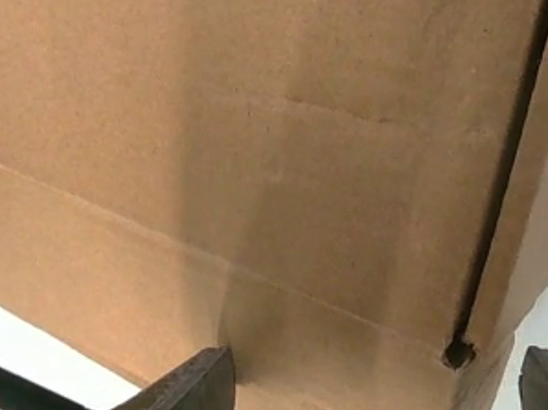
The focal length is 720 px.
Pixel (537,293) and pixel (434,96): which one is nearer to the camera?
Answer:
pixel (434,96)
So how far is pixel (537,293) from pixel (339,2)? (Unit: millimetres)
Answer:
74 millimetres
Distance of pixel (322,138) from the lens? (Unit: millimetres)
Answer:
126 millimetres
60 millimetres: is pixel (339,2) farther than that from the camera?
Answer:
yes
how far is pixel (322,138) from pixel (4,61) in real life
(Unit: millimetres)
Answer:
82 millimetres
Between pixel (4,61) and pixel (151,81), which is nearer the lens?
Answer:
pixel (151,81)
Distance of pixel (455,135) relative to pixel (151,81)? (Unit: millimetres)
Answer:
63 millimetres
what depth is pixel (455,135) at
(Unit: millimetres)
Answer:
112 millimetres
